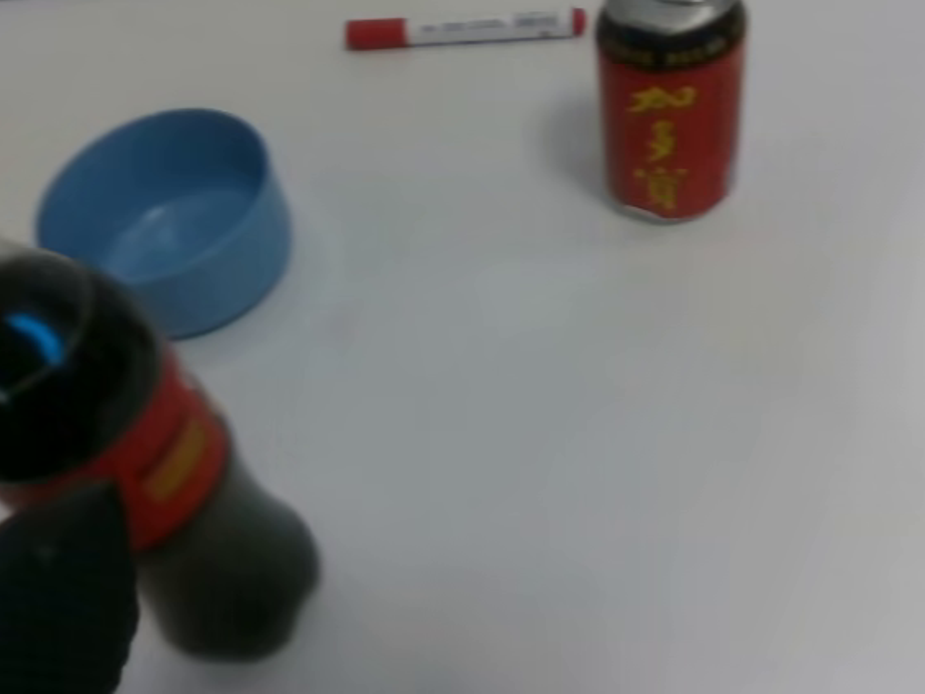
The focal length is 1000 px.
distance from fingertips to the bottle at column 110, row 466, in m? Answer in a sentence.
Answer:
The separation between the fingertips and the bottle at column 110, row 466 measures 0.178 m.
